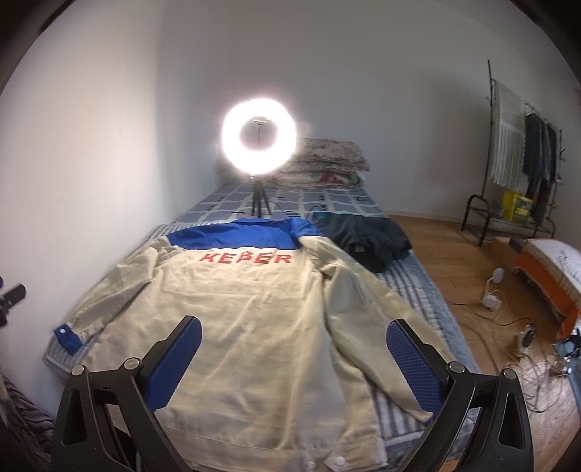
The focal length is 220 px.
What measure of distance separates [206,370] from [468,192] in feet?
8.285

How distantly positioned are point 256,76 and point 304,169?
0.993 meters

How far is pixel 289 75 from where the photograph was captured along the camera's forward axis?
4.624 ft

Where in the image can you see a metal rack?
(488,134)

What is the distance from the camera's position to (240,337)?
0.375 m

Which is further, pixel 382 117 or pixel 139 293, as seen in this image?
pixel 382 117

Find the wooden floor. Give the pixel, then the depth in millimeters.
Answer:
(453, 261), 1188 millimeters

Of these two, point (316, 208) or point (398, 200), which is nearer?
point (316, 208)

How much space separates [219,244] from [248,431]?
0.551m

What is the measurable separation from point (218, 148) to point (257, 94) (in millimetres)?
578

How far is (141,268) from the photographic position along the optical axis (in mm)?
509

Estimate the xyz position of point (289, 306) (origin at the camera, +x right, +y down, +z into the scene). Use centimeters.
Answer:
(-0.2, 11.9, 44.4)

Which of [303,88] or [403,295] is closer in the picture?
[403,295]

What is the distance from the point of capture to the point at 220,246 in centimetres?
66.5

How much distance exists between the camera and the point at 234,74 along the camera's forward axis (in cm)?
140.5

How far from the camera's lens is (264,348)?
0.353m

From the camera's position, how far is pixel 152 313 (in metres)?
0.409

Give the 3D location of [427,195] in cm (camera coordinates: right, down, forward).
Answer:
(130.0, -50.9, 179.5)

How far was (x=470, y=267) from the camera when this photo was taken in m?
1.123
